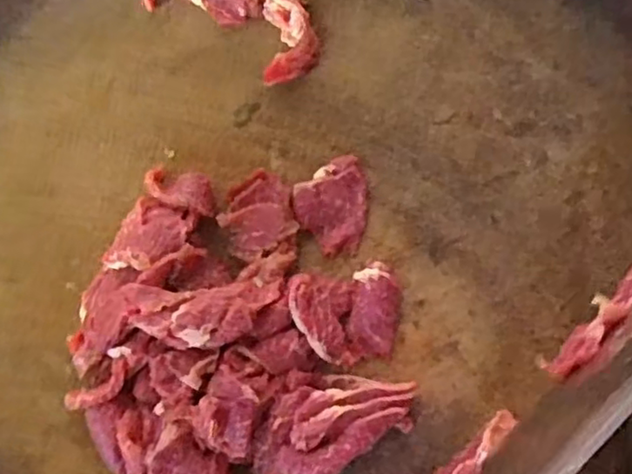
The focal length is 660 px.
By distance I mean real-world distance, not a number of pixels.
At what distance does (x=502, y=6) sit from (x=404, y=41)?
0.06 m

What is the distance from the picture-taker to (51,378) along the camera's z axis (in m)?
0.33

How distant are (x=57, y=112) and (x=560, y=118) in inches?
10.67

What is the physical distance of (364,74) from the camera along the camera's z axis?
36.4 cm

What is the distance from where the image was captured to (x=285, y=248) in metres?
0.34

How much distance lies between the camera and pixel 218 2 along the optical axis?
364mm

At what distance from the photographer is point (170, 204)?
334mm

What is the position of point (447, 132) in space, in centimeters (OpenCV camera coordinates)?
(7.1, -5.6, 35.7)

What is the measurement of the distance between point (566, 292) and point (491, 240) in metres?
0.04

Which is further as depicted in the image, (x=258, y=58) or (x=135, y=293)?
(x=258, y=58)

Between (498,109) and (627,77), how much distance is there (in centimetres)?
6.9

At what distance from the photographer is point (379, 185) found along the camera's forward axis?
0.35 m

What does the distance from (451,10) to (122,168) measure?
201 millimetres

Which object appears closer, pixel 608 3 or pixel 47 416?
pixel 47 416

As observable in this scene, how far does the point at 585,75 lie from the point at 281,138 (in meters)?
0.17

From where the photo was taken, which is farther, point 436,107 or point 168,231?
point 436,107

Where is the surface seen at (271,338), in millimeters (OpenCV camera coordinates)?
(-21, 48, 314)

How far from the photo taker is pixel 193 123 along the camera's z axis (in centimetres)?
36.2

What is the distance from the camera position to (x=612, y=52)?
35.5 centimetres

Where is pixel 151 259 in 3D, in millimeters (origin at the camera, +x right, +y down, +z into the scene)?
(-78, 11, 316)

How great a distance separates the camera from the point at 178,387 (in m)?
0.30
